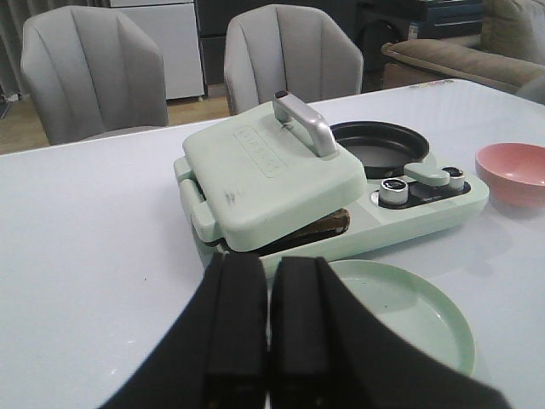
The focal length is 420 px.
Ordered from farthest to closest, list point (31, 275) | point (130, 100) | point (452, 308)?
1. point (130, 100)
2. point (31, 275)
3. point (452, 308)

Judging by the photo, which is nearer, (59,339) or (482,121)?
(59,339)

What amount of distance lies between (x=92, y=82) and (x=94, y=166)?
1008 mm

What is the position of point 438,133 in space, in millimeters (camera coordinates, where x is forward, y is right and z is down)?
(827, 325, -103)

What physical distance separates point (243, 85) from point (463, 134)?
73.4 cm

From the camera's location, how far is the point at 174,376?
6.7cm

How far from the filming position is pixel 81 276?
497 millimetres

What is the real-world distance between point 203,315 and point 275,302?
0.071 feet

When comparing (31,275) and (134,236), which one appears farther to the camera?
(134,236)

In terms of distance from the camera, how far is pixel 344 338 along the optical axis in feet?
0.249

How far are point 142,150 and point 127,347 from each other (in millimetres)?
470

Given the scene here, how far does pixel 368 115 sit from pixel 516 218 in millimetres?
426

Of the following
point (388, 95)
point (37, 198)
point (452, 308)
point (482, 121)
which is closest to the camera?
point (452, 308)

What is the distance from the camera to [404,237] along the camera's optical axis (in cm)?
49.3

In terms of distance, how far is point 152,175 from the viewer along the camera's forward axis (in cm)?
71.5

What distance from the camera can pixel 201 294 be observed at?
9.2 centimetres

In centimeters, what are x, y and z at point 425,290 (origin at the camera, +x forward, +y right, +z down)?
(43.4, 15.7, 10.9)

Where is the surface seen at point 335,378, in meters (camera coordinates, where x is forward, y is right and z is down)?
(0.077, 0.011, 0.035)

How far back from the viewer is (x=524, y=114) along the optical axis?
897 millimetres

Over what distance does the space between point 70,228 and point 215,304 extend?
56.5 cm

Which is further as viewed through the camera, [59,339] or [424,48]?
[424,48]

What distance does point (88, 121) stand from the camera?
1626 millimetres

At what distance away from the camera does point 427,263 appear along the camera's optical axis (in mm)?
496
